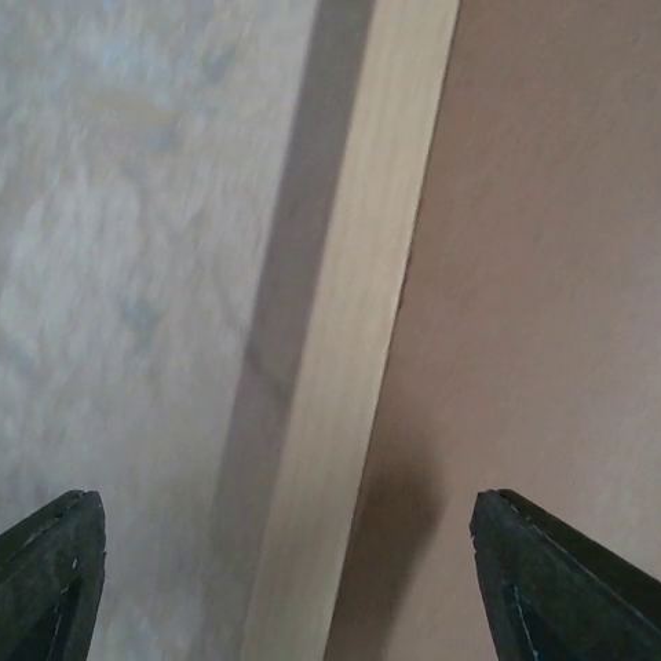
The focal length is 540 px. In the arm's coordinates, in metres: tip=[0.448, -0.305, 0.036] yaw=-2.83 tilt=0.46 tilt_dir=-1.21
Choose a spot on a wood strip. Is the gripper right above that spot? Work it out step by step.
Wood strip: pixel (409, 37)
Spot straight below the gripper: (290, 498)
Offset right in the picture ≈ 0.026 m
Offset up in the picture ≈ 0.095 m
Picture right, in the arm's axes = (cos(yaw), sin(yaw)) = (cos(-2.83), sin(-2.83)) = (-0.952, -0.307)
Picture up, in the arm's axes = (-sin(yaw), cos(yaw)) = (0.307, -0.952)
Move = offset right × picture right + offset up × picture up = 0.026 × (-0.952, -0.307) + 0.095 × (0.307, -0.952) = (0.004, -0.098) m
New position = tip + move = (0.448, -0.305) + (0.004, -0.098) = (0.452, -0.403) m
Length of the move = √(0.004² + (-0.098)²) = 0.098 m
Lined up (within 0.02 m)? 0.098 ≥ 0.02, so no
